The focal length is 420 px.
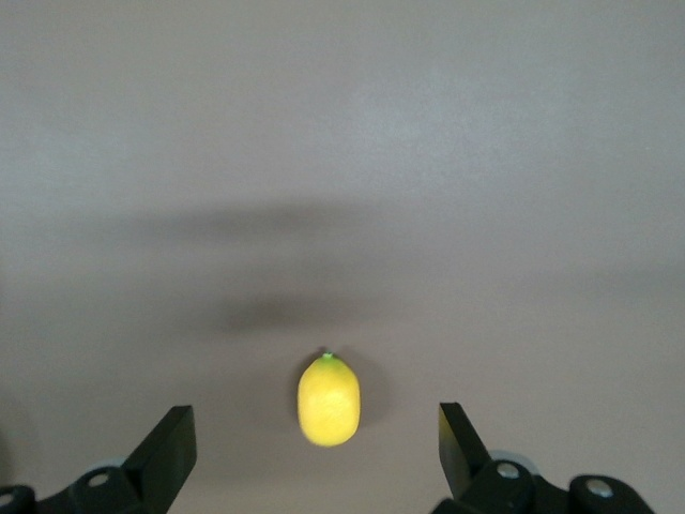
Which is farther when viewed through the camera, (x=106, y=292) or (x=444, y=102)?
(x=106, y=292)

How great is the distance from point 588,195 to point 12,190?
56.1 centimetres

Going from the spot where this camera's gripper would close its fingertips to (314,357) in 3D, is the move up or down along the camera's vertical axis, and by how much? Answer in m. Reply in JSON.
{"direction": "down", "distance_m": 0.043}

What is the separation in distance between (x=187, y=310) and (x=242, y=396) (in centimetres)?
11.0

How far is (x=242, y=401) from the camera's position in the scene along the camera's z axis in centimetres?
44.5

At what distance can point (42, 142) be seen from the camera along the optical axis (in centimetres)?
39.5

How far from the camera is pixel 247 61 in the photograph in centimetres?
37.6

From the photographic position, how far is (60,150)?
396mm

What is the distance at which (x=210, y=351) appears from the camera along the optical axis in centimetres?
43.4

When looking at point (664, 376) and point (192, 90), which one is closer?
point (192, 90)

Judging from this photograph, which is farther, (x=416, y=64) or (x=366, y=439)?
(x=366, y=439)

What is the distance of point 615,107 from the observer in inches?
14.81

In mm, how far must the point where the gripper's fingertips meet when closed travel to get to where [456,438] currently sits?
61

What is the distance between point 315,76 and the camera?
0.377 meters

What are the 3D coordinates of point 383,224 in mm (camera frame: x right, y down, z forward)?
(37, -33, 403)

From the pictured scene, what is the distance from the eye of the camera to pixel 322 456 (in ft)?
1.498

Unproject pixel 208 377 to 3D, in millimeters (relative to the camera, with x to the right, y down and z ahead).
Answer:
(-146, 127, 440)

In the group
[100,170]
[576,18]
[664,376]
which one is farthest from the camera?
[664,376]

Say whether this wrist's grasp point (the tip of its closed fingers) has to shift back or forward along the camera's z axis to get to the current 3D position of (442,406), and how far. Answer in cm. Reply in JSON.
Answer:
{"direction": "back", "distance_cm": 2.3}

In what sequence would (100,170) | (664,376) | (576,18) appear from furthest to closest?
(664,376)
(100,170)
(576,18)

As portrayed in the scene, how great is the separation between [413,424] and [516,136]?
31.1 cm

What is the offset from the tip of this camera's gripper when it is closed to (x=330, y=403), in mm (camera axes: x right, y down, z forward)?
(-3, 73, 216)

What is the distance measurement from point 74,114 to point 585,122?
1.574 feet

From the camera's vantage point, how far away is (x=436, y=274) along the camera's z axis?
412 mm

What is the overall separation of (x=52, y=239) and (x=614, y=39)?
0.565 metres

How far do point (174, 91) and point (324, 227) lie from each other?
0.188 m

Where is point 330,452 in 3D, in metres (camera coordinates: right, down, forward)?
(-0.017, 0.214, 0.455)
